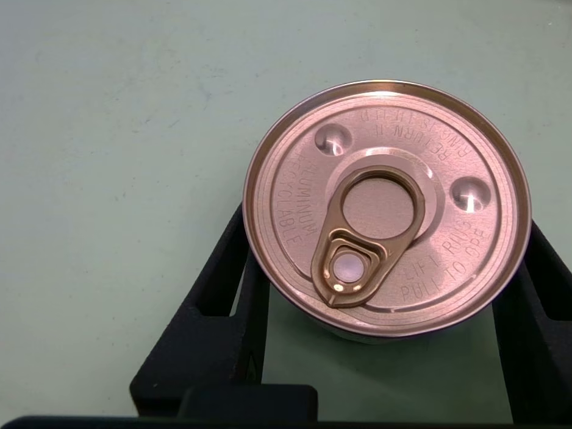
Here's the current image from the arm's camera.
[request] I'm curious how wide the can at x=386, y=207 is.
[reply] 66 millimeters
